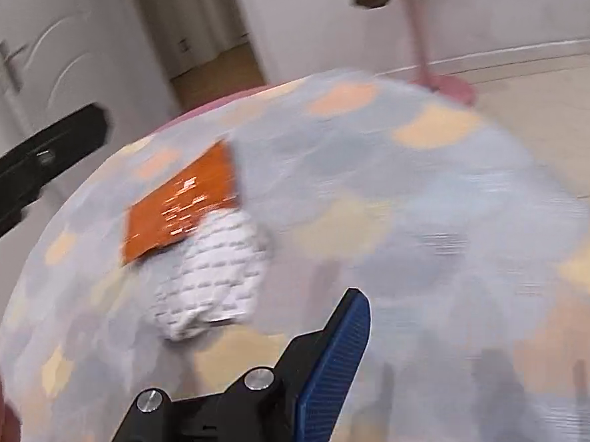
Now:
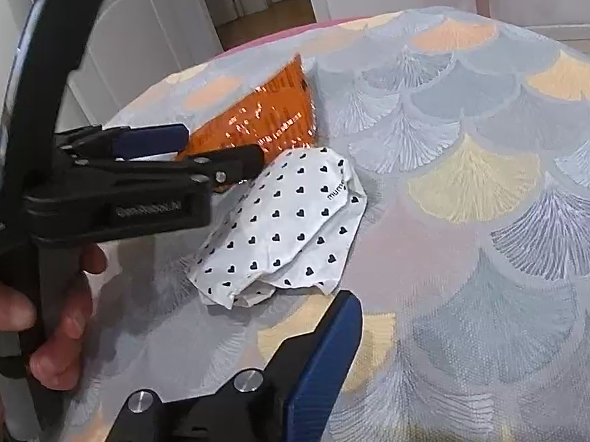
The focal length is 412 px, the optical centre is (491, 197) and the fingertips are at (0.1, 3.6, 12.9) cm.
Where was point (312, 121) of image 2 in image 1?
[233, 186]
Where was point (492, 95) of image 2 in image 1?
[368, 150]
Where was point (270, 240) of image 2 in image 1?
[200, 286]
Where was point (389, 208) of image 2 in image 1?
[287, 253]
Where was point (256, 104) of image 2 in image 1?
[190, 177]
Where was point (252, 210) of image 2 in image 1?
[186, 264]
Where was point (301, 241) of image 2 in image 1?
[223, 285]
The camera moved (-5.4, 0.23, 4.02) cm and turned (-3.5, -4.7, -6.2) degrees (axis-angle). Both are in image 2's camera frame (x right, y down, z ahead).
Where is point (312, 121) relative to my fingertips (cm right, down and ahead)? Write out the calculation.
In image 1: (233, 186)
Lens distortion: too large to triangulate
Depth by eye ≈ 20.9 cm
Right of the camera ≈ -9.9 cm
Down from the camera ≈ -4.2 cm
Offset = (right, down, depth) − fingertips = (-9.9, -4.2, 20.9) − (0.1, 3.6, 12.9) = (-10.0, -7.8, 8.0) cm
Between the fingers? no
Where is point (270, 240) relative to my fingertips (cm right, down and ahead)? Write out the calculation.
In image 1: (200, 286)
Lens distortion: too large to triangulate
Depth by eye ≈ 15.5 cm
Right of the camera ≈ -9.4 cm
Down from the camera ≈ 1.8 cm
Offset = (right, down, depth) − fingertips = (-9.4, 1.8, 15.5) − (0.1, 3.6, 12.9) = (-9.5, -1.8, 2.6) cm
Between the fingers? no
